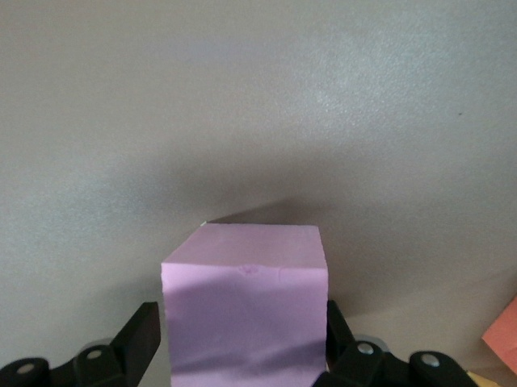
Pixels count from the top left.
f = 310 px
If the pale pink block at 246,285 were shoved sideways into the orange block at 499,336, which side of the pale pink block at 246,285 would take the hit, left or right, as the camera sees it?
right
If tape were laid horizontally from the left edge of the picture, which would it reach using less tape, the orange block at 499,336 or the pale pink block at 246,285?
the pale pink block
